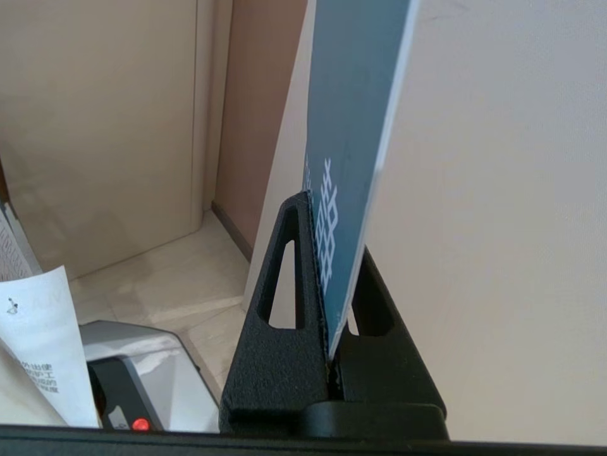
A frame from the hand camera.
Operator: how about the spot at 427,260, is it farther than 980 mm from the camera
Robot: no
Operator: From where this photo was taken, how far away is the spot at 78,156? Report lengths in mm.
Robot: 741 mm
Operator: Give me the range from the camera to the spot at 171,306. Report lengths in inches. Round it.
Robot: 37 in
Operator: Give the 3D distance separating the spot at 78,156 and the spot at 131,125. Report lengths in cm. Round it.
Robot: 11 cm
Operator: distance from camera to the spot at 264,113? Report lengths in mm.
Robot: 815 mm
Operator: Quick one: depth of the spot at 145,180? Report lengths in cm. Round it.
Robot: 88 cm
